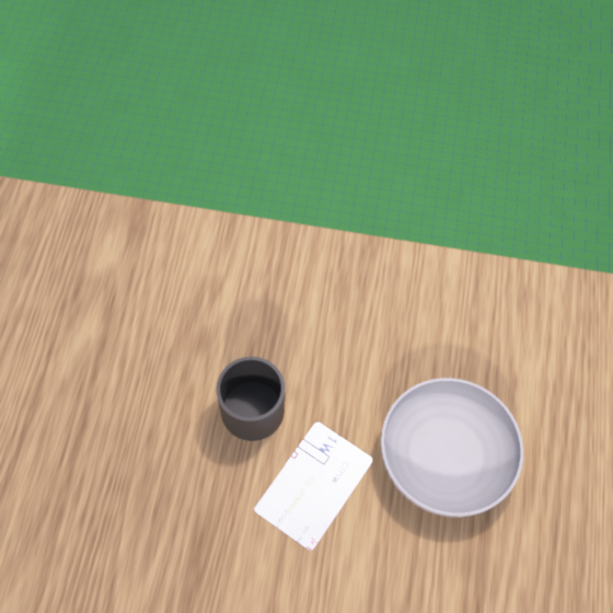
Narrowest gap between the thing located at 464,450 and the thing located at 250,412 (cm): 8
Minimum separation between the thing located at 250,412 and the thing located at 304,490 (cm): 2
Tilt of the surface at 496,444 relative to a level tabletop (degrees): 30
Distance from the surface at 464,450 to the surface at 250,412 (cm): 17
